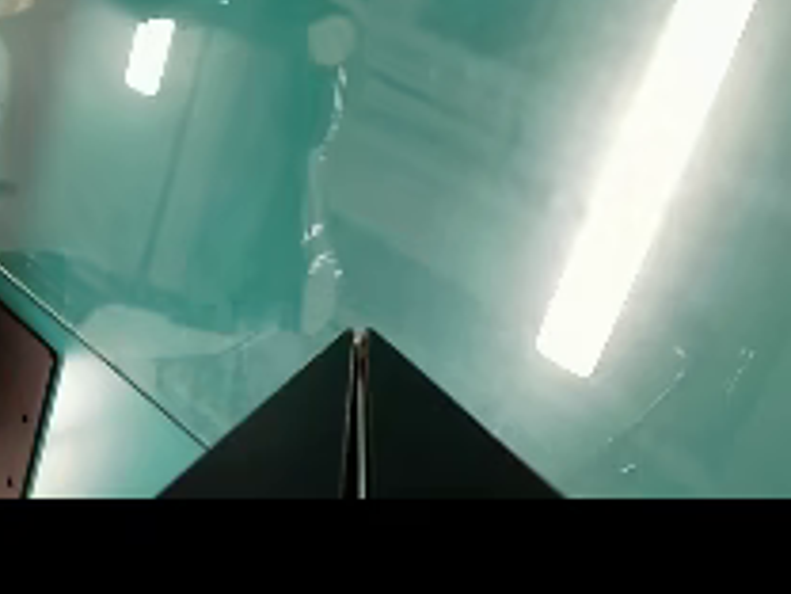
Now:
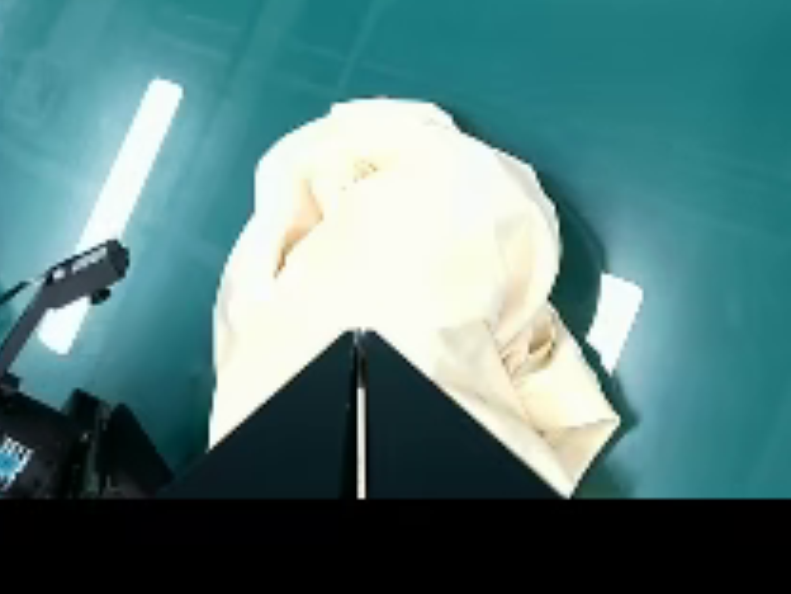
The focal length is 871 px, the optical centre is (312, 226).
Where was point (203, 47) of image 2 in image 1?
out of view
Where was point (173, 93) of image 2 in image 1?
out of view
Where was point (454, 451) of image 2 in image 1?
on the gripper
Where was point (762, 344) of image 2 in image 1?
out of view
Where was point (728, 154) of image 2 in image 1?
out of view
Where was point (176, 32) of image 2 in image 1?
out of view
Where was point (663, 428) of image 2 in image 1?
out of view
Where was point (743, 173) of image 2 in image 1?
out of view
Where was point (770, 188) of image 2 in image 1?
out of view
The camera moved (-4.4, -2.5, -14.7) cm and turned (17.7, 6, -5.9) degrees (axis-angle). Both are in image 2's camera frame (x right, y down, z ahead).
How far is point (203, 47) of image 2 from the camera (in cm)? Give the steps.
Match in image 1: out of view, so can't triangulate
Estimated depth ≈ 65.1 cm
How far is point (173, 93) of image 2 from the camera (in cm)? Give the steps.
Match in image 1: out of view, so can't triangulate
Estimated depth ≈ 65.6 cm
